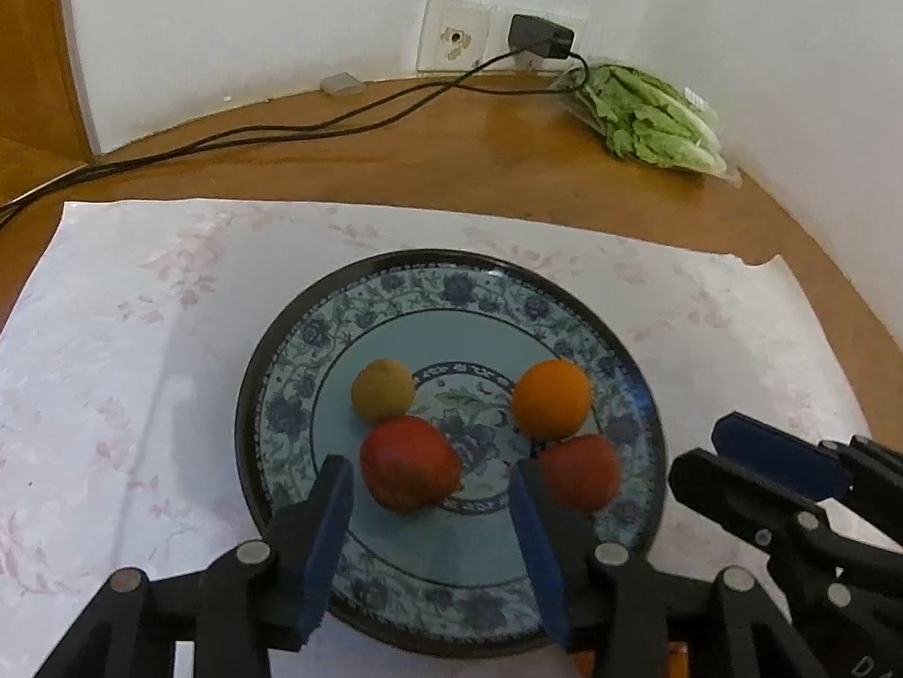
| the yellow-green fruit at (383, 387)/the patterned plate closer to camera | The patterned plate. |
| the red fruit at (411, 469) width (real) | 1.2 inches. |
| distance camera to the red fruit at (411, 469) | 5.5 inches. |
